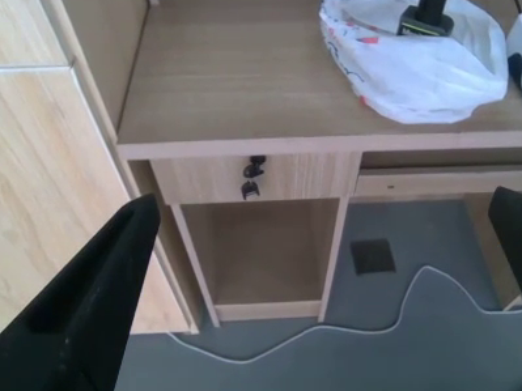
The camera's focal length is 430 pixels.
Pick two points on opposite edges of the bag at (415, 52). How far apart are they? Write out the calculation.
True size ≈ 24.5 cm
Edge pixels: (330, 52), (505, 52)
Size in the image = 505 − 330 = 175 px
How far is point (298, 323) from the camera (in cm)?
112.9
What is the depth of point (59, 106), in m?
0.493
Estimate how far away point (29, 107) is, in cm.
49.2
